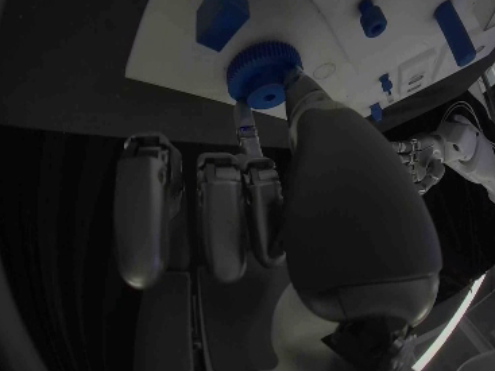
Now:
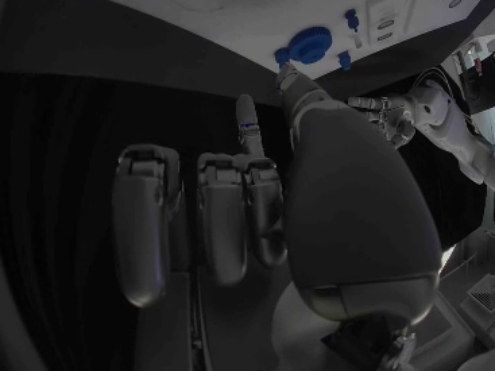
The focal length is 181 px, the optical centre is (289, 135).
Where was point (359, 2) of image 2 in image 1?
[392, 67]
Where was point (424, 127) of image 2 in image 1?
[453, 163]
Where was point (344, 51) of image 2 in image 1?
[375, 103]
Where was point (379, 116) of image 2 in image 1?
[410, 158]
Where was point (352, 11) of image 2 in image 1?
[386, 75]
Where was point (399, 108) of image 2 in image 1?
[429, 148]
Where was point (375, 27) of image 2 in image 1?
[406, 84]
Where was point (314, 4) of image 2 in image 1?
[354, 77]
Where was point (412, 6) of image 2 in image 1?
[439, 61]
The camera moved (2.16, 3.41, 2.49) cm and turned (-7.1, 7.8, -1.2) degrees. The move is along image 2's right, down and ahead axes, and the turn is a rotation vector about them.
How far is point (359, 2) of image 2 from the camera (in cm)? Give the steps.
In image 1: (392, 67)
Lens distortion: too large to triangulate
Depth by eye ≈ 17.9 cm
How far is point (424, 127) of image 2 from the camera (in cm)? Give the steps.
In image 1: (453, 163)
Lens distortion: too large to triangulate
Depth by eye ≈ 38.9 cm
